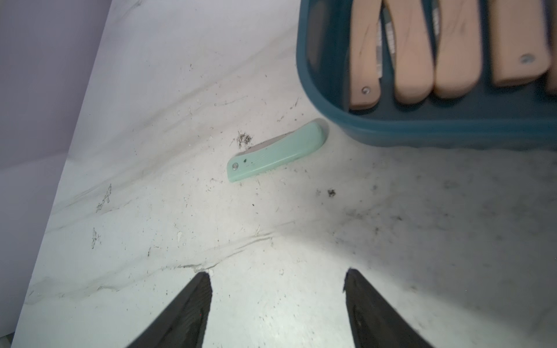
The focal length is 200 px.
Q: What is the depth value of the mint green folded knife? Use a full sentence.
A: The scene depth at the mint green folded knife is 17.1 centimetres.
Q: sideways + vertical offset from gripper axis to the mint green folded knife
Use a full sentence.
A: The end effector points straight at the mint green folded knife after shifting 0.1 centimetres to the right and 2.5 centimetres up.
